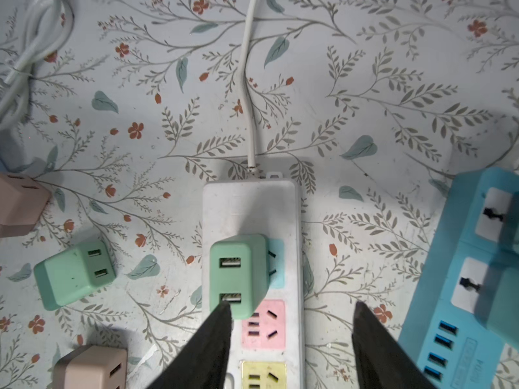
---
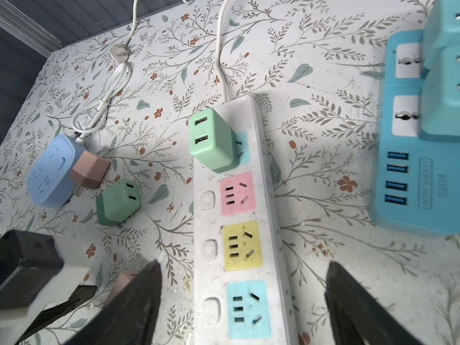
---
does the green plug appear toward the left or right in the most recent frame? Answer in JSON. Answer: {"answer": "left"}
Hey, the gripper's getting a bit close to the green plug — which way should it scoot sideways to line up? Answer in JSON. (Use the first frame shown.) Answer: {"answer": "left"}
